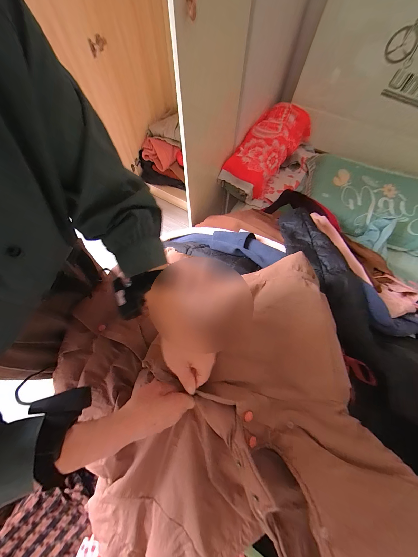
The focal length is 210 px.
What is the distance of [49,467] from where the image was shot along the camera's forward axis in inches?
9.42

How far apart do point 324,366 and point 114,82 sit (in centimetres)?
153.3

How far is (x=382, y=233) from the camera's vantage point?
2.843 ft

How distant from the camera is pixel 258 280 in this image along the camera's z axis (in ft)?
1.549

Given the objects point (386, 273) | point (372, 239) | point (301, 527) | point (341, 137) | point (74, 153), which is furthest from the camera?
point (341, 137)

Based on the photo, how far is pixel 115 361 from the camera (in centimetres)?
45.2

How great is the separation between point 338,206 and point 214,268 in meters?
0.763

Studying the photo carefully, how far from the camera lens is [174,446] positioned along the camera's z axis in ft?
1.199

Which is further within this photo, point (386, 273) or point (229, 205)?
point (229, 205)

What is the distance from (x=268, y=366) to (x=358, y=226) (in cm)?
89.2

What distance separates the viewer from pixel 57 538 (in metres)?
0.495

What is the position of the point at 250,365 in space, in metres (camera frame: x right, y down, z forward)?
(0.075, 0.156, 0.368)

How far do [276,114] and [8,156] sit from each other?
1211 millimetres

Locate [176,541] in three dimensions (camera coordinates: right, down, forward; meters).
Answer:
(-0.053, 0.425, 0.334)

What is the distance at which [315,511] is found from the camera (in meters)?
0.281

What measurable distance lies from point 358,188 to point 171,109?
116.8 cm

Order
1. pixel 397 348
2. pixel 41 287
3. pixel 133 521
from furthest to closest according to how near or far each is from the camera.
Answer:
pixel 397 348
pixel 133 521
pixel 41 287

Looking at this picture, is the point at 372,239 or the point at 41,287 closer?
the point at 41,287

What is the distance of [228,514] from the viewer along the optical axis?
0.334 m

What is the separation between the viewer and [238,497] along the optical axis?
341 millimetres

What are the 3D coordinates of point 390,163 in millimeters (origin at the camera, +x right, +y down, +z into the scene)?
(962, -609, 1092)

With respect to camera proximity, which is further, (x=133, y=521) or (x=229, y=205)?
(x=229, y=205)

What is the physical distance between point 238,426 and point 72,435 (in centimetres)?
23.4
